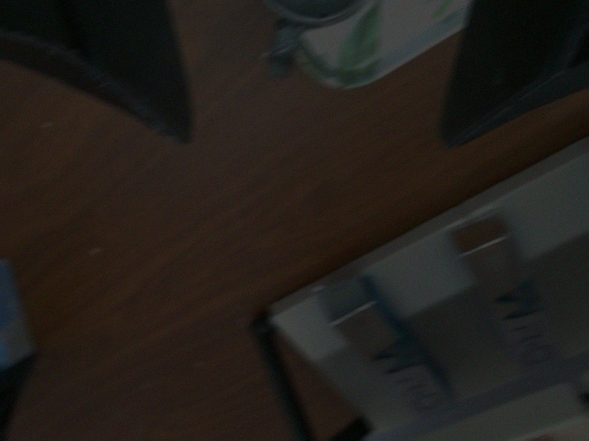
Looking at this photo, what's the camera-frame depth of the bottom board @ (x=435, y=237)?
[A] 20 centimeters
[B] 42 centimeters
[B]
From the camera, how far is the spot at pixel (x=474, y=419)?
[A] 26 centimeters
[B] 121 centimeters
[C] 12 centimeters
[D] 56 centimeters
[A]
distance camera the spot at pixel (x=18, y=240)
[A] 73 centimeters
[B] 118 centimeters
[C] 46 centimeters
[C]
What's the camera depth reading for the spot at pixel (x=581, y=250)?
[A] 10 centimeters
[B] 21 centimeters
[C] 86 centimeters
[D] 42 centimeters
[D]
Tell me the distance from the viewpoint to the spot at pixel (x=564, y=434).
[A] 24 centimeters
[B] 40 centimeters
[A]
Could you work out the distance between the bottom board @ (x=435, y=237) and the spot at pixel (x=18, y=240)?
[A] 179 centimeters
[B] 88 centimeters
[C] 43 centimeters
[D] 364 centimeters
[C]
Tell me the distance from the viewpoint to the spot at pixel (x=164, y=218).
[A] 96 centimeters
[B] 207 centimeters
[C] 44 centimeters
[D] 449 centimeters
[C]
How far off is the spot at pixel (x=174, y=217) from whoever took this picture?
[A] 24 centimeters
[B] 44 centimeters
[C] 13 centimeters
[B]
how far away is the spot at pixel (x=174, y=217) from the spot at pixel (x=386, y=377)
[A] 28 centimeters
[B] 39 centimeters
[A]
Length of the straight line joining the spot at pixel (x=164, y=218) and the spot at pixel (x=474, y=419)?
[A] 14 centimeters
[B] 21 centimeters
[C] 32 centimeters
[C]
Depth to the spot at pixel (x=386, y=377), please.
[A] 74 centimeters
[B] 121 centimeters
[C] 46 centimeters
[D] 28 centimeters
[C]
